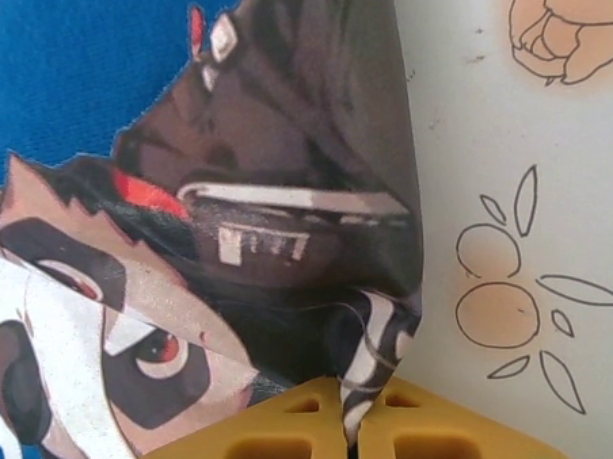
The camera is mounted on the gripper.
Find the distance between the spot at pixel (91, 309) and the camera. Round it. The range from the camera to the spot at pixel (91, 309) is 11 cm.
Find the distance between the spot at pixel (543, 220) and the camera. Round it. The range from the camera to the spot at pixel (543, 220) is 7 cm.
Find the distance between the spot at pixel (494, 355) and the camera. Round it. The range from the camera to the spot at pixel (494, 355) is 8 cm.
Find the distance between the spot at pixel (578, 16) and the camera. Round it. The range from the camera to the spot at pixel (578, 16) is 7 cm.
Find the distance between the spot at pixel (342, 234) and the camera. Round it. The range from the camera to the spot at pixel (342, 234) is 7 cm.
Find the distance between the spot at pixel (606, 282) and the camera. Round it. The range from the camera to the spot at pixel (606, 282) is 7 cm.
